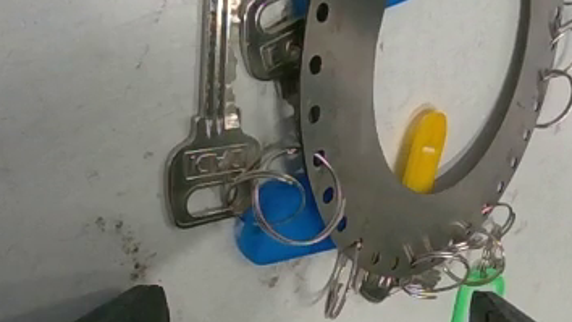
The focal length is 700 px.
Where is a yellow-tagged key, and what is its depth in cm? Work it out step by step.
Pixel: (427, 131)
Edges: (413, 189), (432, 109)
Span in the image = sqrt((432 - 413)**2 + (189 - 109)**2) = 82 px
Physical span ~ 2.5 cm
Depth = focal length * physical span / span in the image = 700 * 2.5 / 82 = 21.3 cm
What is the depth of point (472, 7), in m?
0.213
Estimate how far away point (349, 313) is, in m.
0.220
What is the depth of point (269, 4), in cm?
15.1
